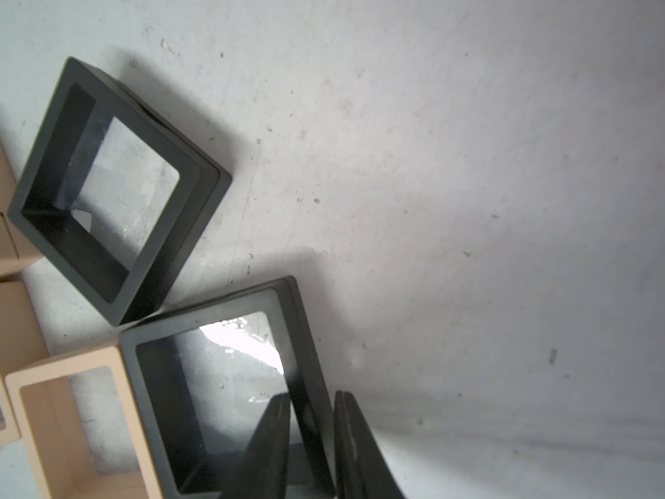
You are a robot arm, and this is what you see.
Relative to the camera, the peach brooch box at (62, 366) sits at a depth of 10.4 cm.
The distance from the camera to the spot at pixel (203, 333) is 11.0 cm.
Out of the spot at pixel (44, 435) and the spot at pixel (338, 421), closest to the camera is the spot at pixel (338, 421).
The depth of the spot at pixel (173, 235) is 9.3 cm.
